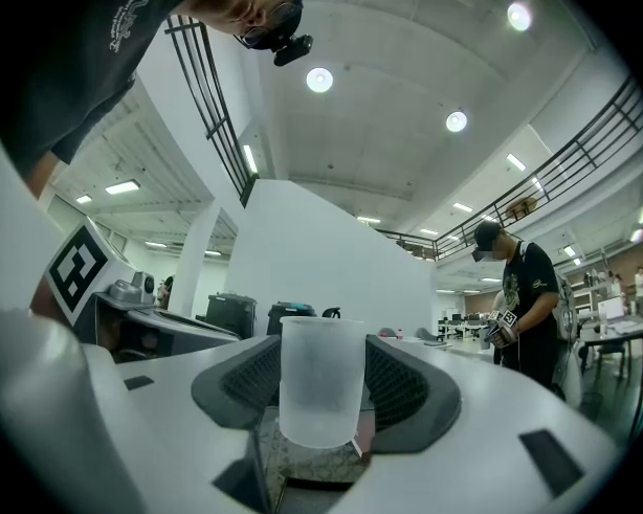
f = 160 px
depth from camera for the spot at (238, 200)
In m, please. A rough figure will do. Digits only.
2.69
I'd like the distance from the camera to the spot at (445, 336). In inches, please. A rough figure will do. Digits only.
216
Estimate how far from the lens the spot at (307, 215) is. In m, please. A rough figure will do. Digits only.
2.98
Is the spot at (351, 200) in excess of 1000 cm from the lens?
no
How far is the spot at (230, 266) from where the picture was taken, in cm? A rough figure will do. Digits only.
258
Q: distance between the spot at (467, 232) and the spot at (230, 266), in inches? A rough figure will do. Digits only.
247
